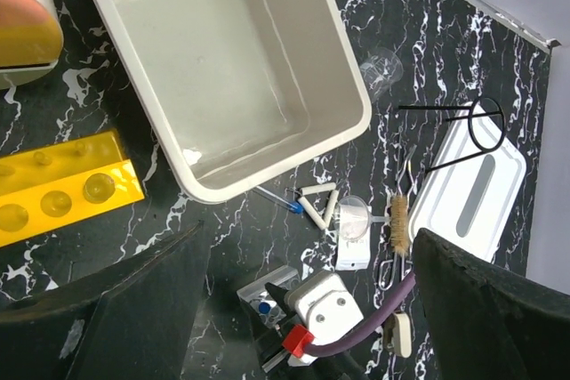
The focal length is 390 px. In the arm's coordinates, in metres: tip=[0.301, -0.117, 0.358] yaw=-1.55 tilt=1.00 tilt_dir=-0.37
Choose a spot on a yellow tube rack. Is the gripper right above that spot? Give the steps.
Yellow tube rack: at (15, 196)
Spot straight below the gripper: (160, 207)
Error right in the image ~ -0.124 m
Error up in the image ~ 0.014 m
Image right, in the arm's axes = (cos(yaw), sin(yaw)) = (cos(-1.55), sin(-1.55)) = (0.021, -1.000)
Image up, in the arm's axes = (-sin(yaw), cos(yaw)) = (1.000, 0.021)
Move = error right * image right + error up * image up = -0.124 * (0.021, -1.000) + 0.014 * (1.000, 0.021) = (0.011, 0.124) m
Goal = tip + move = (0.301, -0.117) + (0.011, 0.124) = (0.312, 0.007) m
Length of the move = sqrt(0.011**2 + 0.124**2) = 0.124 m
Lined up (within 0.02 m)? 0.124 >= 0.02, so no
